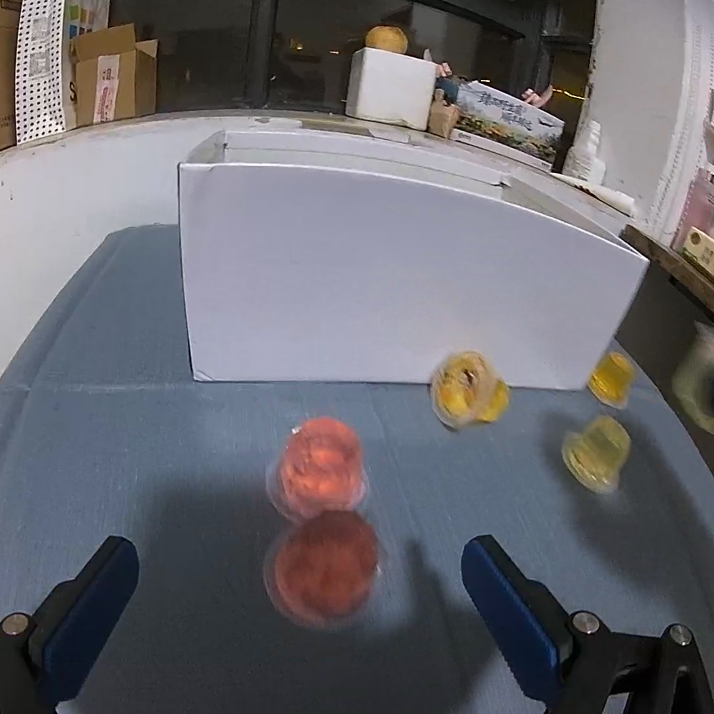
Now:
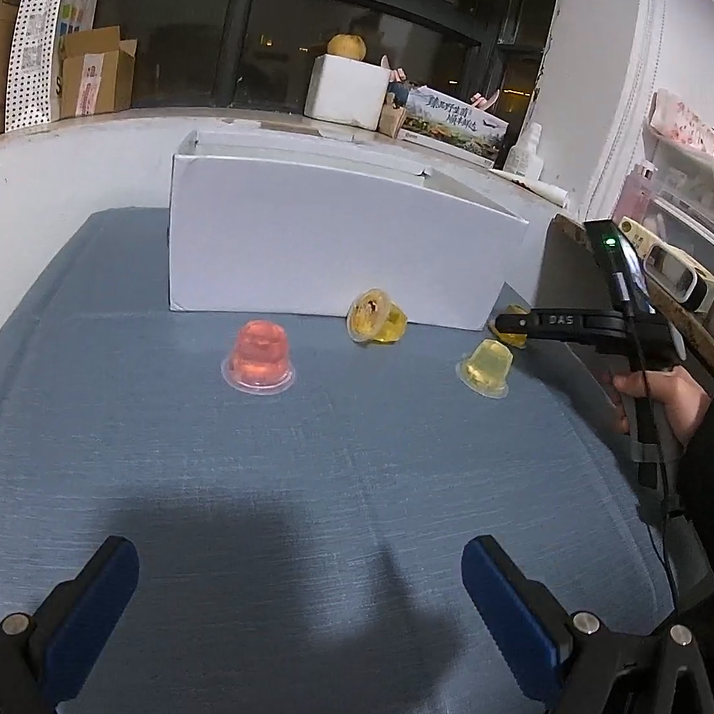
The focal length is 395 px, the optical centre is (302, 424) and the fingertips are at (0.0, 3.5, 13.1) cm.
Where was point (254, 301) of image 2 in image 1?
[308, 366]
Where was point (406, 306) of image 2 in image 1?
[505, 370]
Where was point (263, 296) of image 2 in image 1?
[320, 359]
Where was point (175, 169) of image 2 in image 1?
[182, 182]
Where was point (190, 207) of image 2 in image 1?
[208, 232]
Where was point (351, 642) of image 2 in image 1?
out of view
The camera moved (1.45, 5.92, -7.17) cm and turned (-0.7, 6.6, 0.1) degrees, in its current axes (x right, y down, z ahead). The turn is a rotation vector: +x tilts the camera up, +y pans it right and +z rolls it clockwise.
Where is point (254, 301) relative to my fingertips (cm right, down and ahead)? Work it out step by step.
Match in image 1: (308, 366)
Lens distortion: too large to triangulate
Depth ≈ 28.7 cm
Right of the camera ≈ -3.6 cm
Down from the camera ≈ -9.3 cm
Offset = (right, down, depth) - fingertips = (-3.6, -9.3, 28.7) - (0.0, 3.5, 13.1) = (-3.6, -12.8, 15.6) cm
If I closed now, would that point be between the fingertips? no
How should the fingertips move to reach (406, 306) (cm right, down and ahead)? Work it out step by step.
Match in image 1: (505, 370)
Lens distortion: significant, but it mostly cancels in the depth
With the camera's turn undone = (505, 370) rotated by (0.7, -6.6, -0.1) degrees = (451, 368)
Parallax in y = 368 - 306 = 62 px
Pixels from centre = 368 - 424 = -56 px
Depth = (focal length × move down - pixels from centre × move ahead) / parallax = (395 × 5.92 - (-56) × (-7.17)) / 62 = (2338.4 - 401.52) / 62 = 1936.88 / 62 = 31.2 cm
Right of the camera ≈ 8.7 cm
Down from the camera ≈ -9.9 cm
Offset = (right, down, depth) - fingertips = (8.7, -9.9, 31.2) - (0.0, 3.5, 13.1) = (8.7, -13.4, 18.1) cm
If I closed now, would that point be between the fingertips? no
